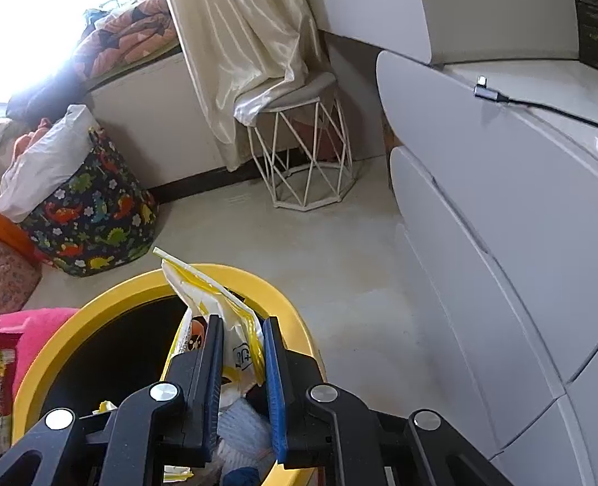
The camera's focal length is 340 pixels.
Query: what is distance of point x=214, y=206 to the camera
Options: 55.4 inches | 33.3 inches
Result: 55.4 inches
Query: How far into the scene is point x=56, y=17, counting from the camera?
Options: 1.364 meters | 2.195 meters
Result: 1.364 meters
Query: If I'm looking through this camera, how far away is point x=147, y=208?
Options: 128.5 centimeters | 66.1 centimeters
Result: 128.5 centimeters
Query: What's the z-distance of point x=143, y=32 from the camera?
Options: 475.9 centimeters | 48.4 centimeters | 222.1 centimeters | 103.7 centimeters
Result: 103.7 centimeters
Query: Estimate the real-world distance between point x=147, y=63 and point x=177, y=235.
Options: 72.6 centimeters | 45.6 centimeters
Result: 72.6 centimeters
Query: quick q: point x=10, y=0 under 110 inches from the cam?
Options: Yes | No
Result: Yes
